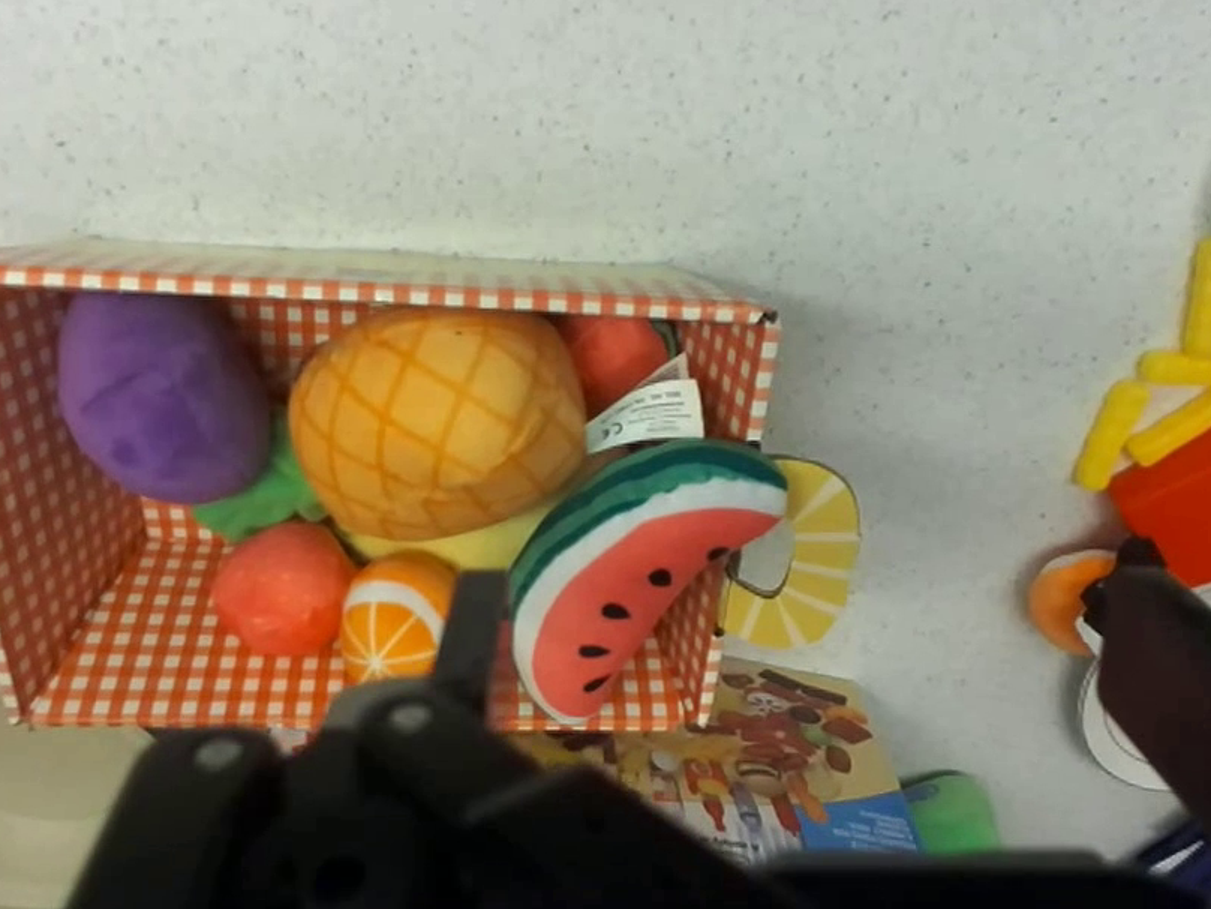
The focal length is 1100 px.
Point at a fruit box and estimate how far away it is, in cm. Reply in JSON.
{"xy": [117, 654], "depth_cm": 42.7}
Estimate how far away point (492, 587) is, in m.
0.151
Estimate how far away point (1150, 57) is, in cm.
41.4
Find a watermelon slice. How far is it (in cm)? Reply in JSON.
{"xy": [682, 501], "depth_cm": 34.8}
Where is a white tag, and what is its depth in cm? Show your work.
Pixel: (657, 414)
Edge pixels: (589, 421), (700, 406)
Span in the image = sqrt((700 - 589)^2 + (421 - 406)^2) = 112 px
Actual span: about 3.8 cm
Depth = focal length * actual span / span in the image = 1100 * 3.8 / 112 = 37.3 cm
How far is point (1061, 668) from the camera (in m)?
0.572
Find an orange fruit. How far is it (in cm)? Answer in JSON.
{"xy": [403, 584], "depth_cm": 40.4}
